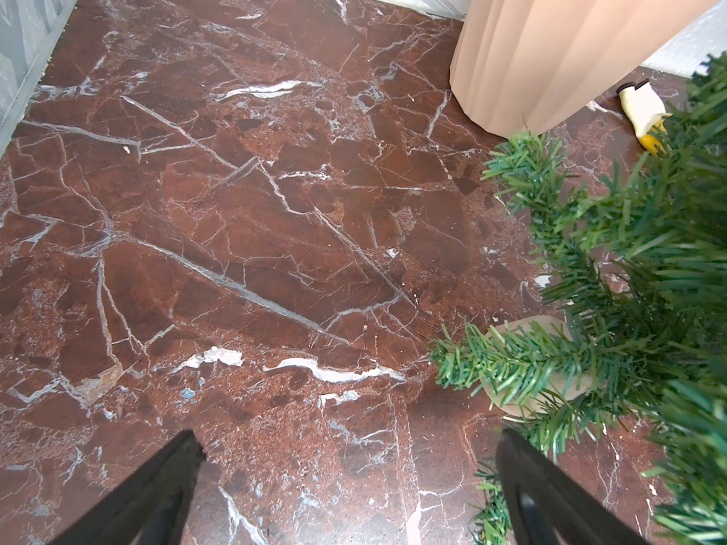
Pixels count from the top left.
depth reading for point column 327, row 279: 0.298 m
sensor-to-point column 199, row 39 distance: 0.347 m
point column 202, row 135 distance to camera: 0.312 m
